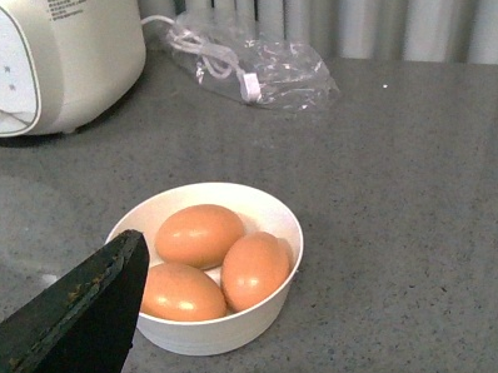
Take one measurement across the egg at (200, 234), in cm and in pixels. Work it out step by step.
Physical size ~ 4.9 cm
Endpoints: (160, 226), (234, 242)
Apparent size = sqrt((234 - 160)**2 + (242 - 226)**2) = 76 px
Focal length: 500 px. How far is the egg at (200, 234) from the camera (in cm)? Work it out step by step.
Distance from the camera = focal length * physical size / apparent size = 500 * 4.9 / 76 = 32.2 cm
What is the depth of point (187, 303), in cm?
26.8
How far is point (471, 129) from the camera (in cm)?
52.4
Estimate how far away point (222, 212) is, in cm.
33.1
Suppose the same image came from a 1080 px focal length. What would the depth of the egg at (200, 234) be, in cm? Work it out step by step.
Distance from the camera = focal length * physical size / apparent size = 1080 * 4.9 / 76 = 69.6 cm
